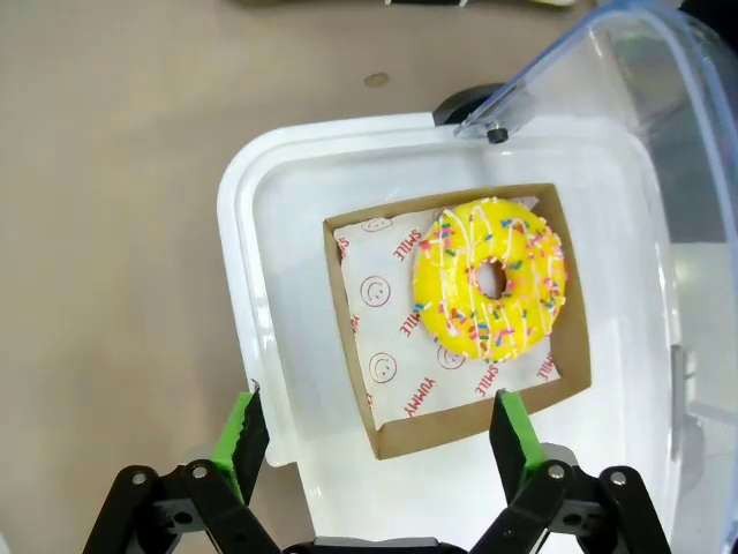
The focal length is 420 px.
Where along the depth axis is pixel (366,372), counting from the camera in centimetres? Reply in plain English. About 23.8 cm from the camera.
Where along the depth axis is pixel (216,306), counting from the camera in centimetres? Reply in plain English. About 23.2 cm from the camera.
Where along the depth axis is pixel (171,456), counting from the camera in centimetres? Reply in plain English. About 22.4 cm from the camera.
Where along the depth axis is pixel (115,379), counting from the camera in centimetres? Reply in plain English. About 21.9 cm from the camera.
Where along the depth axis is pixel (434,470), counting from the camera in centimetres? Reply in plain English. About 24.6 cm from the camera.
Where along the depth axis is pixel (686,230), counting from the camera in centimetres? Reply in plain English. About 24.7 cm from the camera.
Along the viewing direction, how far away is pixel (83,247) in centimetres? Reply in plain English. Maybe 21.7 cm.
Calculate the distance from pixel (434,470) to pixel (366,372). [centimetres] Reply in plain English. Close to 8.0 cm.
